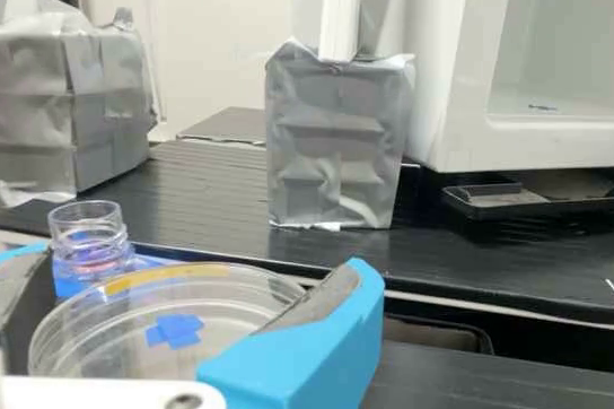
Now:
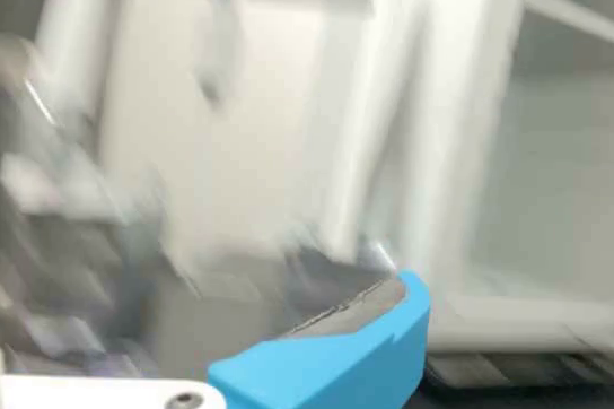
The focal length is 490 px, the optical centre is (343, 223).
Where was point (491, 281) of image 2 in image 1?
[528, 104]
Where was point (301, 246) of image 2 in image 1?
[285, 49]
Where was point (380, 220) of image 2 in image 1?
[390, 26]
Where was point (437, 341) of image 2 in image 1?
[462, 167]
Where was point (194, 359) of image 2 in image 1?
[178, 203]
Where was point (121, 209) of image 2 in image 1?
[57, 21]
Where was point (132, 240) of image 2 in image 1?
[80, 62]
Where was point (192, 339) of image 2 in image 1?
[177, 185]
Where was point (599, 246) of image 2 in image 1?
out of view
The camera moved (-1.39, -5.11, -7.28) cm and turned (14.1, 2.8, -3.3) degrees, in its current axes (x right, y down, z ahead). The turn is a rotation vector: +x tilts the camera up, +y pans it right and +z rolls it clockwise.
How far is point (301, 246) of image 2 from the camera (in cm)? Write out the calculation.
Same point in image 1: (285, 49)
Lens distortion: small
Without the rotation = (285, 49) rotated by (-14.1, -2.8, 3.3) degrees = (271, 172)
Disparity in y = 172 − 246 = -74 px
Pixels from centre = 172 − 223 = -51 px
Depth = (focal length × move down − pixels from centre × move ahead) ÷ disparity = (490 × (-5.11) − (-51) × (-7.28)) ÷ (-74) = (-2503.9 − 371.28) ÷ (-74) = -2875.18 ÷ (-74) = 38.9 cm
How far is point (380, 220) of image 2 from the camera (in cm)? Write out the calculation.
Same point in image 1: (390, 26)
Lens distortion: small
Without the rotation = (390, 26) rotated by (-14.1, -2.8, 3.3) degrees = (371, 158)
Disparity in y = 158 − 220 = -62 px
Pixels from centre = 158 − 223 = -65 px
Depth = (focal length × move down − pixels from centre × move ahead) ÷ disparity = (490 × (-5.11) − (-65) × (-7.28)) ÷ (-62) = (-2503.9 − 473.2) ÷ (-62) = -2977.1 ÷ (-62) = 48.0 cm
